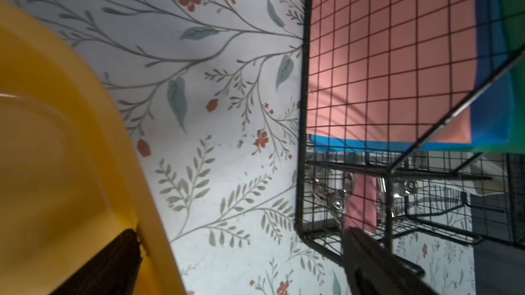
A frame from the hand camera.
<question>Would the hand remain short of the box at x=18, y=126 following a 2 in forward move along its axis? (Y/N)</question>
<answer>N</answer>
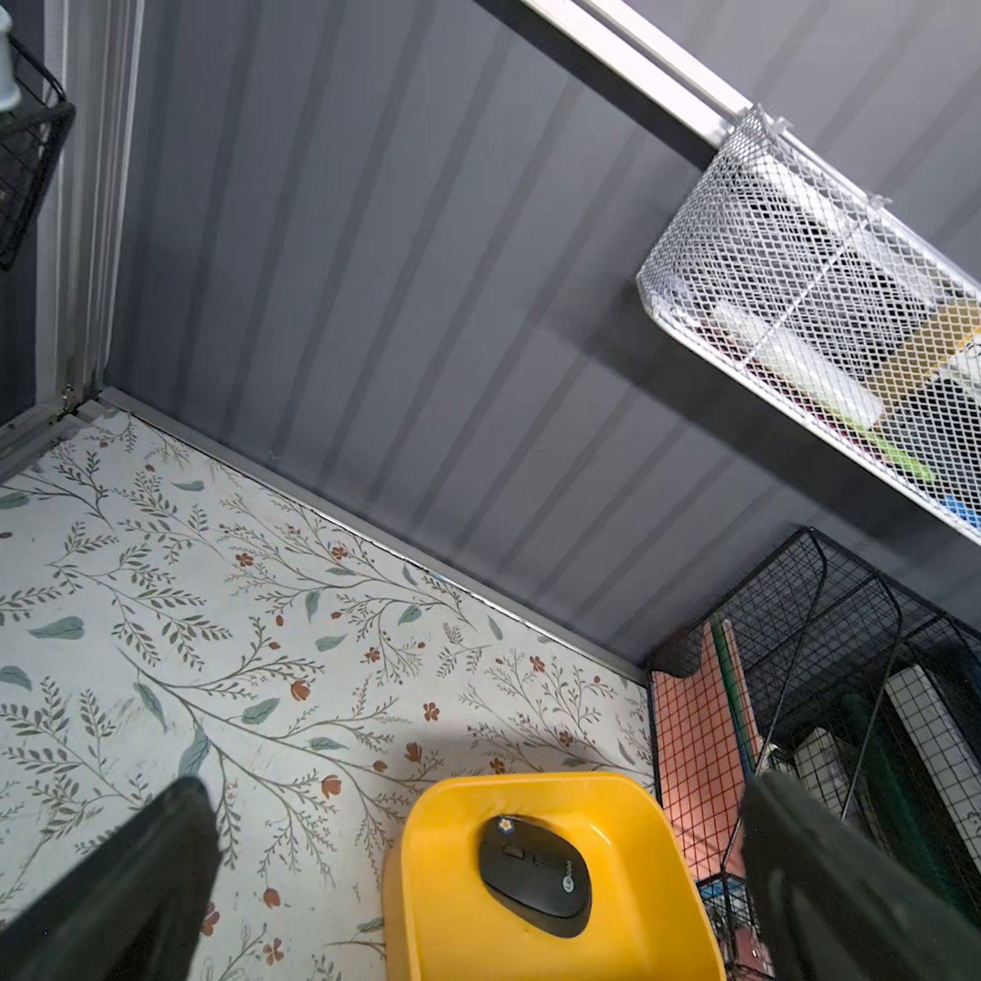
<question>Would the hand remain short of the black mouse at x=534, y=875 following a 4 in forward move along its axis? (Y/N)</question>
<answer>Y</answer>
